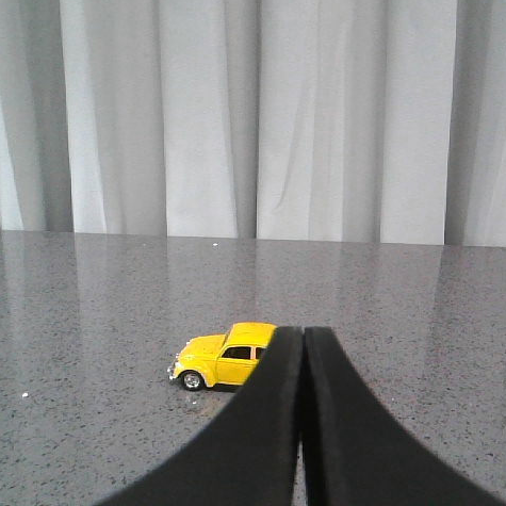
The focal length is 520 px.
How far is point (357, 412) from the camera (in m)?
0.079
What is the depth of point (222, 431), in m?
0.073
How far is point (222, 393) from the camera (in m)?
0.381
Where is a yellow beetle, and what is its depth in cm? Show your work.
Position in the image: (214, 359)
Edges: (215, 334), (233, 385)
Apparent size = √((233 - 215)² + (385 - 334)²) = 54 px
Real size ≈ 4.2 cm
Depth = focal length × real size / apparent size = 520 × 4.2 / 54 = 40.4 cm
